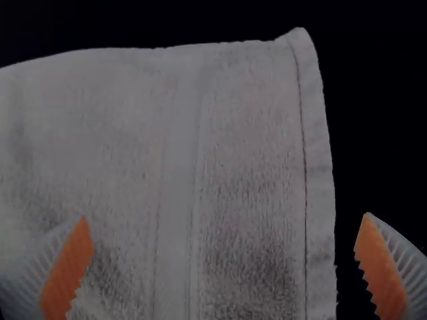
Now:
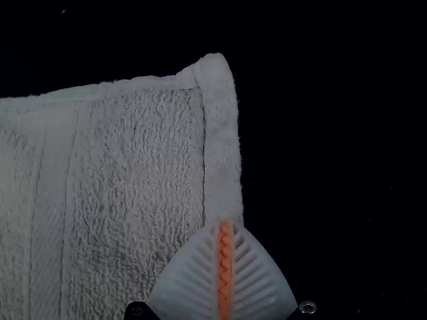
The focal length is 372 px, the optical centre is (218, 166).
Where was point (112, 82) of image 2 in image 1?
[229, 42]
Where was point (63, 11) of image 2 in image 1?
out of view
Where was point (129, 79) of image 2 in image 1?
[241, 42]
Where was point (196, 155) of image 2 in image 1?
[291, 82]
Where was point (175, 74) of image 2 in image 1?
[271, 39]
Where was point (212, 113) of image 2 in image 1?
[298, 61]
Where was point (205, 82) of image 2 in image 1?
[292, 44]
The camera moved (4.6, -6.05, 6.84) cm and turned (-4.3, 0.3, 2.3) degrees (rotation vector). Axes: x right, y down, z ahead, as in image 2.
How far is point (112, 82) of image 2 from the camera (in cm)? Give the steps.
Match in image 1: (229, 42)
Lens distortion: too large to triangulate
Depth by eye ~ 14.7 cm
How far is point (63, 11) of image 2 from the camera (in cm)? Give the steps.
Match in image 1: out of view, so can't triangulate
Depth by eye ~ 17.5 cm
